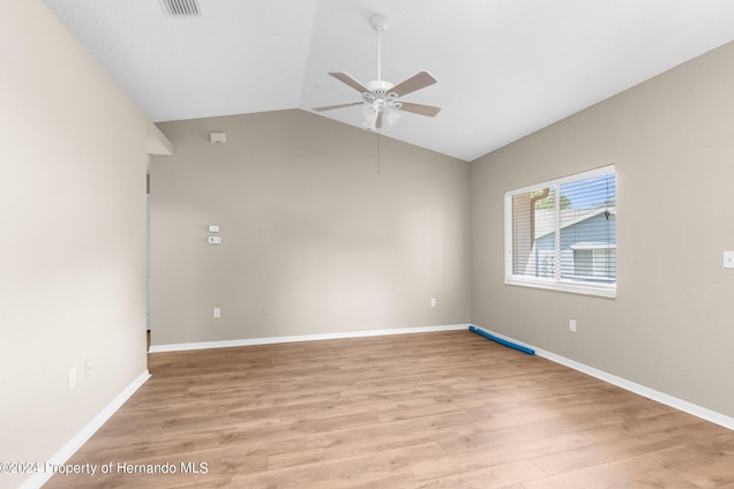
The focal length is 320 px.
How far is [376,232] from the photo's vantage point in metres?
4.86

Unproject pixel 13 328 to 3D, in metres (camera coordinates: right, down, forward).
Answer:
(-1.72, 0.41, 1.58)

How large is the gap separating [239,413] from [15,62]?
2.49 m

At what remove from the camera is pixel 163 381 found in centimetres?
313

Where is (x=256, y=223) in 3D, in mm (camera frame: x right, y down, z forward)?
(-1502, -292, 4418)

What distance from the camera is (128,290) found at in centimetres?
286

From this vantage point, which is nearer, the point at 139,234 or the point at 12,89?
the point at 12,89

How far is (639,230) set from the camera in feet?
9.33

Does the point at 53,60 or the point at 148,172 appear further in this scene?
the point at 148,172

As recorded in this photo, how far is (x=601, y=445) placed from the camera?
80.7 inches

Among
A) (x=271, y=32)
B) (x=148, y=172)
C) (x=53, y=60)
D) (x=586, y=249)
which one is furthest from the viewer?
(x=148, y=172)

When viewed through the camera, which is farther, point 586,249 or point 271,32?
point 586,249

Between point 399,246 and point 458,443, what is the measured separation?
313cm

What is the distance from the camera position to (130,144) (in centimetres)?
294

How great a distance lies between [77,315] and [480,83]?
3.78 meters

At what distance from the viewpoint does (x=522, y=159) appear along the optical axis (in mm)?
4212

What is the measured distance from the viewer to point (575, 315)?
11.3 ft

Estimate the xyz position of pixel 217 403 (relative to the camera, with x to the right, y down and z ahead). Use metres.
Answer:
(-1.23, 1.31, 2.67)

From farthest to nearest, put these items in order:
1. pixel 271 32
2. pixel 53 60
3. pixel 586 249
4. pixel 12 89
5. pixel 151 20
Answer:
pixel 586 249
pixel 271 32
pixel 151 20
pixel 53 60
pixel 12 89

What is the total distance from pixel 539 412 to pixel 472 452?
2.75ft

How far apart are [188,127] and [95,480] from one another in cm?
381

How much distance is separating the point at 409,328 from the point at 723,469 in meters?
3.41

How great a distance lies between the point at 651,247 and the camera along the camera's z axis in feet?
9.04
